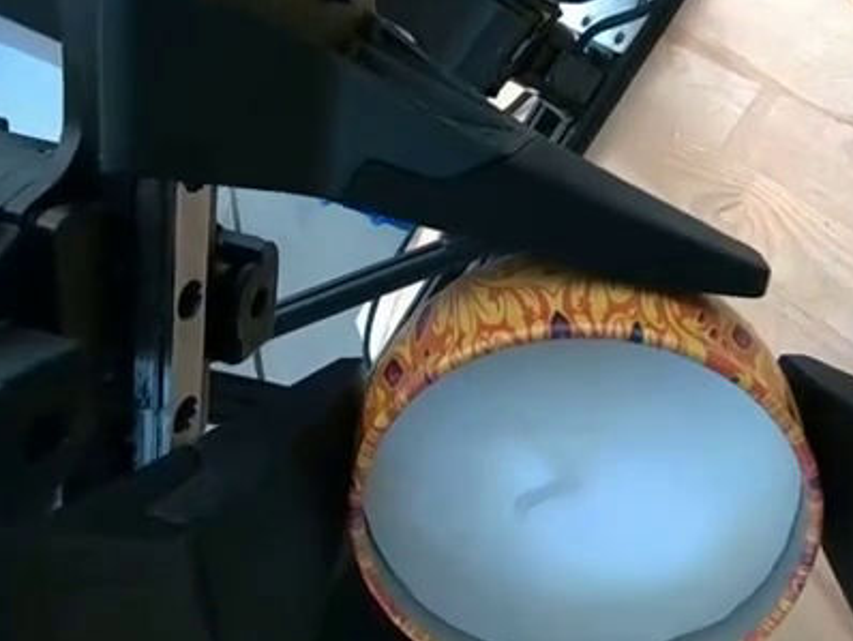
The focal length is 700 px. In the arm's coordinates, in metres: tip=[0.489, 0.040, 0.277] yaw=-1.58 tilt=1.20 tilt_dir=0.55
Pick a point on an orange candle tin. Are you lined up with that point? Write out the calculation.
Orange candle tin: at (581, 466)
Going straight down, the gripper lands at: (568, 384)
Gap right in the picture ≈ 0.009 m
Gap up in the picture ≈ -0.016 m
Picture right, in the arm's axes = (cos(yaw), sin(yaw)) = (cos(-1.58), sin(-1.58)) = (-0.009, -1.000)
Picture up, in the arm's axes = (-sin(yaw), cos(yaw)) = (1.000, -0.009)
Move = gap right * picture right + gap up * picture up = 0.009 * (-0.009, -1.000) + (-0.016) * (1.000, -0.009) = (-0.016, -0.009) m
New position = tip + move = (0.489, 0.040) + (-0.016, -0.009) = (0.473, 0.031) m
Length of the move = sqrt((-0.016)^2 + (-0.009)^2) = 0.018 m
Lined up (within 0.02 m)? 0.018 < 0.02, so yes
